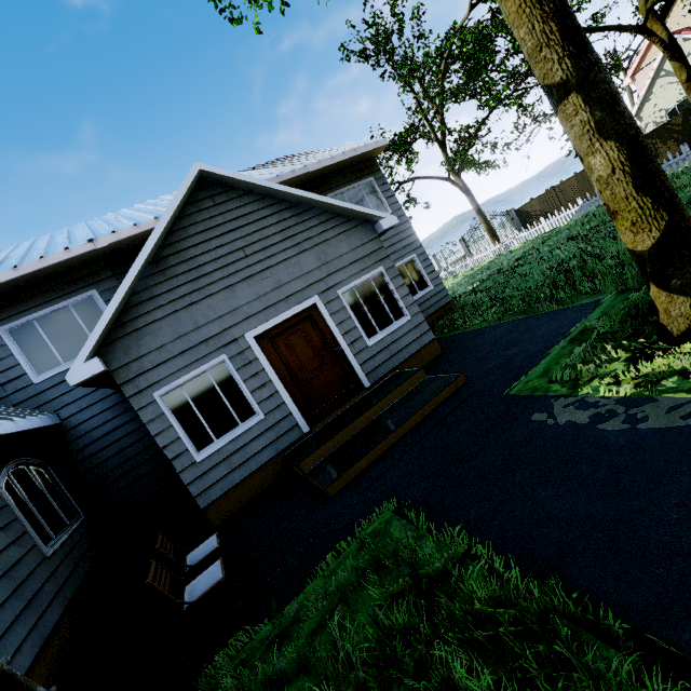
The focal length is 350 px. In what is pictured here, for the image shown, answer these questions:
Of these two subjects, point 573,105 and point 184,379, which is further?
point 184,379

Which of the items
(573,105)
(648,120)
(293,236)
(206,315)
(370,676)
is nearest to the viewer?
(370,676)

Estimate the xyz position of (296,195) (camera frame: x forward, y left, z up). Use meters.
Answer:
(7.14, 1.02, 3.09)

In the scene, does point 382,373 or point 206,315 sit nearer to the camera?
point 206,315

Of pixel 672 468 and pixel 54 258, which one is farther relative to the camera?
pixel 54 258

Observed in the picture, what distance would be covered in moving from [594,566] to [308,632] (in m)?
2.25

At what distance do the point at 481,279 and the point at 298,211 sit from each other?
11.3m

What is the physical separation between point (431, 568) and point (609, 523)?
1291mm

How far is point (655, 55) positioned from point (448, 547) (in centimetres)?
4002

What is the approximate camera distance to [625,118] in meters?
3.48

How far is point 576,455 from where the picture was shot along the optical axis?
3.11 m

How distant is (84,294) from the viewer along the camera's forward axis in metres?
8.16

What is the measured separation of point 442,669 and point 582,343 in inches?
178

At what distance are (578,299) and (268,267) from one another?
613 centimetres

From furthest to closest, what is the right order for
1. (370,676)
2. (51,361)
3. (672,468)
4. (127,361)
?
1. (51,361)
2. (127,361)
3. (672,468)
4. (370,676)

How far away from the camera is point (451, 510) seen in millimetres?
3305

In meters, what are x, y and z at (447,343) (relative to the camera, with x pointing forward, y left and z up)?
(8.99, -2.66, 0.04)

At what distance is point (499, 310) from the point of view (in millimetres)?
9273

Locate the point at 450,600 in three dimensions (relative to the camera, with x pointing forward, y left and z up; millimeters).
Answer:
(2492, -759, -1842)

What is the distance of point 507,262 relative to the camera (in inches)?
655

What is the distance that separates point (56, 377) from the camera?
25.4 feet

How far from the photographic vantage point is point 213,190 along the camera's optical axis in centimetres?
671

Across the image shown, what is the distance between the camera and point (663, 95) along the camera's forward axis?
23406 millimetres
